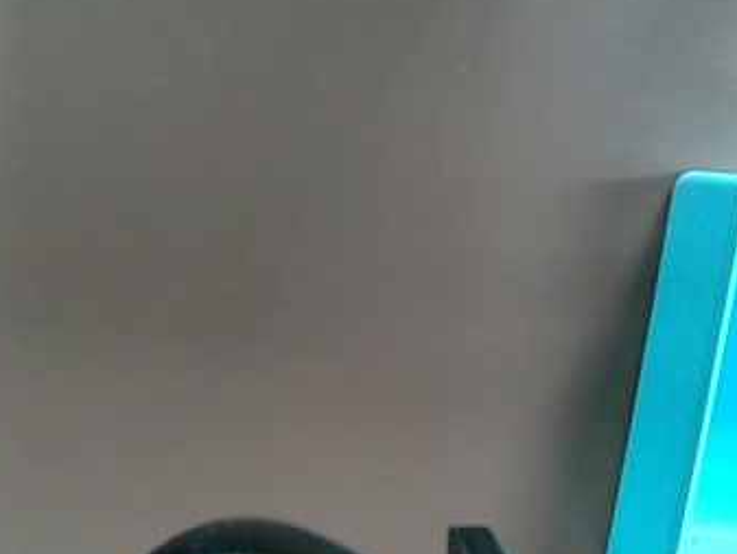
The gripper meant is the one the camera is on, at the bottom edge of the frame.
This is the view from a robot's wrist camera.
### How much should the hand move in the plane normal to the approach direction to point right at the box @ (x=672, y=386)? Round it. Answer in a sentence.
It's 25 cm to the right and 7 cm down.

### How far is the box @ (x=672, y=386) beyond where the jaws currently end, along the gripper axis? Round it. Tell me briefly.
Roughly 32 cm.

